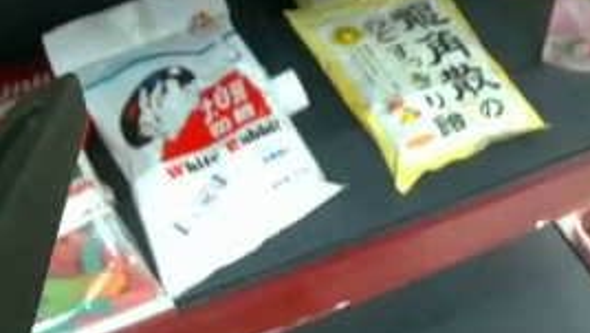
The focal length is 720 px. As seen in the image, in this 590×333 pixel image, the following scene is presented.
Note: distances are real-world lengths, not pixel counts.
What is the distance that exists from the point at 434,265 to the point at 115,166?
0.787ft

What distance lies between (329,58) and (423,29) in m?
0.083

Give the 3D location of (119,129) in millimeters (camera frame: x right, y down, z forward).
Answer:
(-119, -25, 496)

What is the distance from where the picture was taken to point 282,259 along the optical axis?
484 mm

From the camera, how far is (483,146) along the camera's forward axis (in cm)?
53.2

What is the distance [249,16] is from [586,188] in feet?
1.019

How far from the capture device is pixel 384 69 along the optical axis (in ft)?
1.818

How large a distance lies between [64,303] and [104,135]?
0.118m

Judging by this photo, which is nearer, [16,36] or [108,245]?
[108,245]

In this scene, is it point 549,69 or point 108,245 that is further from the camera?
point 549,69

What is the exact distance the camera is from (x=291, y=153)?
0.507m

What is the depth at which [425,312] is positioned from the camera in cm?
87.4

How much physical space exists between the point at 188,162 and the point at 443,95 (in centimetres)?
19.8

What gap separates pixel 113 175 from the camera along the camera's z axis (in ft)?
1.677

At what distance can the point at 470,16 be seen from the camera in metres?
0.631

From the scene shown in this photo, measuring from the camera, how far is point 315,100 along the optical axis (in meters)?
0.564

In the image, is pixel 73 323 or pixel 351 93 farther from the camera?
pixel 351 93

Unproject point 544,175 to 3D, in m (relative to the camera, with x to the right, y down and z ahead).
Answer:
(0.185, 0.007, 0.533)

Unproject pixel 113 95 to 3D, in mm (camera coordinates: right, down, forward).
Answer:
(-127, -49, 510)

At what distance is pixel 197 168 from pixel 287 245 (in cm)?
7.9

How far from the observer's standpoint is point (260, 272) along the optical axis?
47.9cm
